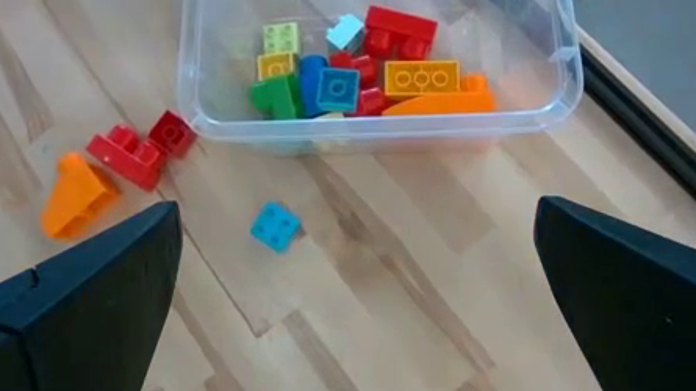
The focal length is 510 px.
Q1. How wide is the small blue block near x=274, y=229 from the gripper's point of view (meters)?
A1. It's about 0.036m across.

Q2. I'm wondering how far the small blue block near x=274, y=229 is from the green block near x=282, y=33. Report lengths in meters.
A2. They're about 0.181m apart.

Q3. Camera distance of the green block near x=282, y=33 (meters)?
A3. 0.477m or so.

